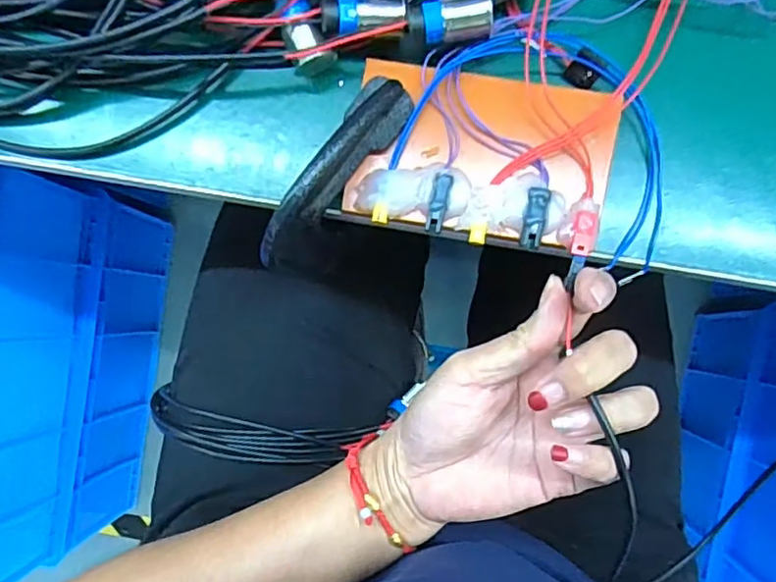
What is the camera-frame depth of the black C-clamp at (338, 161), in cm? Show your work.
Edges: (388, 79), (284, 270)
Actual size across the view ≈ 9.7 cm
Size in pixels = sqrt((388 - 284)^2 + (270 - 79)^2) = 217 px
Focal length ≈ 620 px
Distance from the camera = focal length * actual size / size in pixels = 620 * 9.7 / 217 = 27.7 cm
